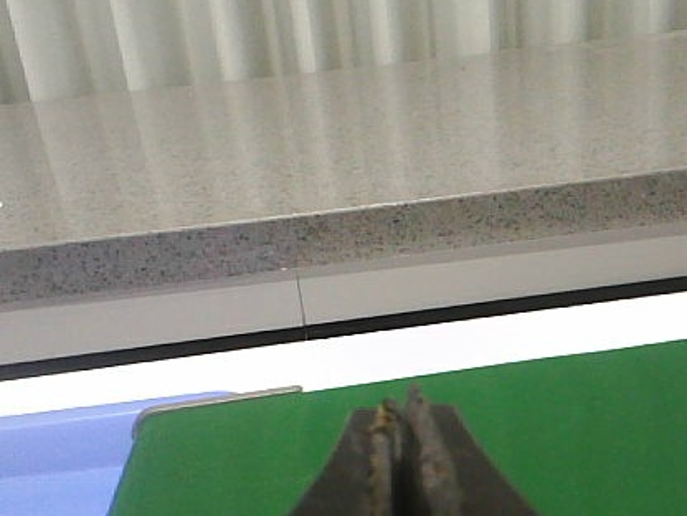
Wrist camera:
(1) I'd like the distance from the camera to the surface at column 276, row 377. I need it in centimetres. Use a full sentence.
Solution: The distance from the camera to the surface at column 276, row 377 is 52.1 centimetres.
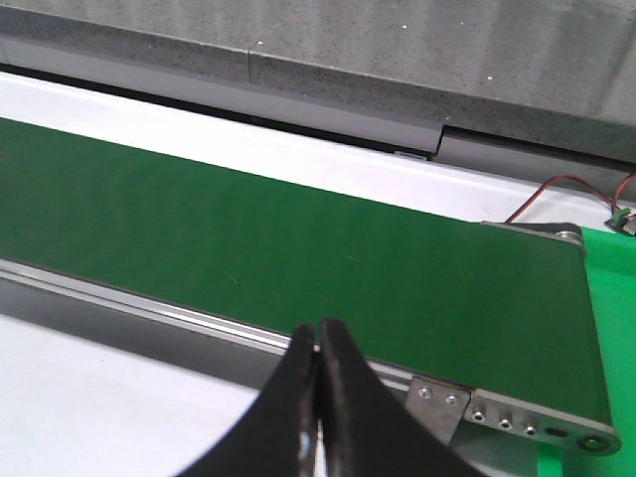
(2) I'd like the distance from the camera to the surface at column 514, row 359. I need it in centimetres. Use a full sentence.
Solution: The distance from the camera to the surface at column 514, row 359 is 29.6 centimetres.
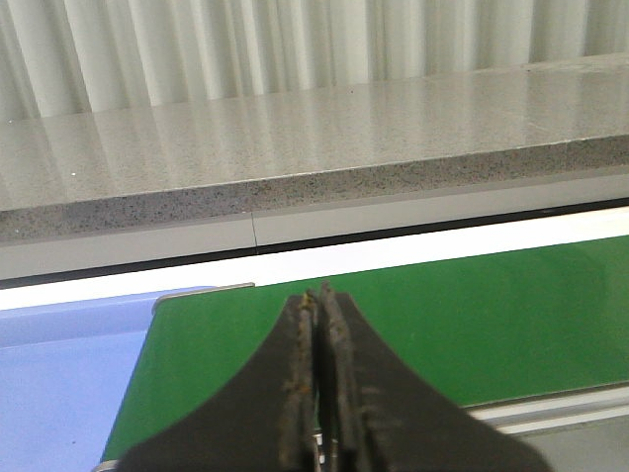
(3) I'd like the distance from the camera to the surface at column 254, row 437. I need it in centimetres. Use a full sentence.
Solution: The distance from the camera to the surface at column 254, row 437 is 6.4 centimetres.
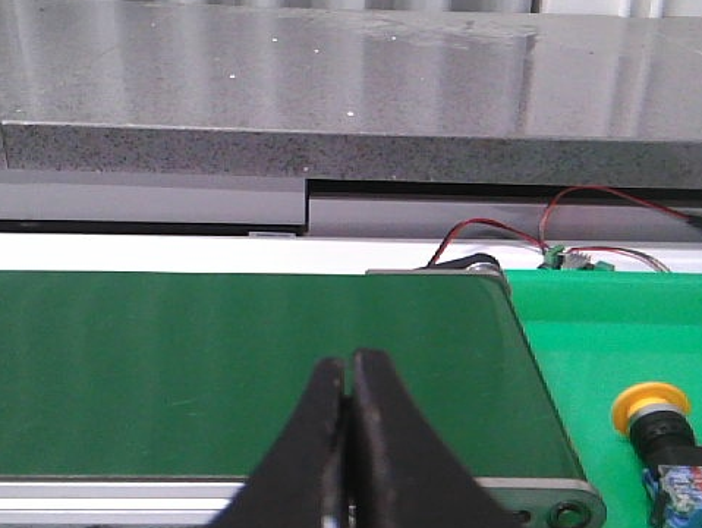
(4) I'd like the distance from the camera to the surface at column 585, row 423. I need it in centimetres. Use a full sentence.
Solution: The distance from the camera to the surface at column 585, row 423 is 39.7 centimetres.
